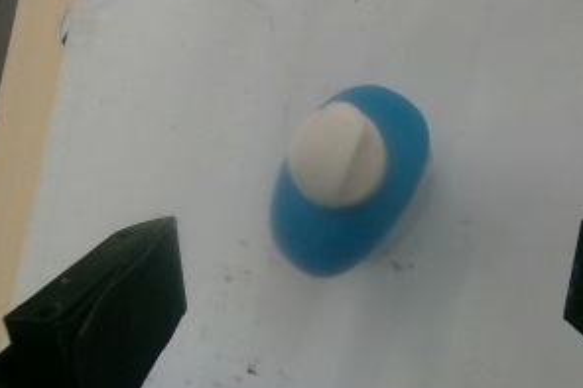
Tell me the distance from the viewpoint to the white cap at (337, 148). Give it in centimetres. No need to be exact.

13cm

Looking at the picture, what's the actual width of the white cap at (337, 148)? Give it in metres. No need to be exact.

0.03m

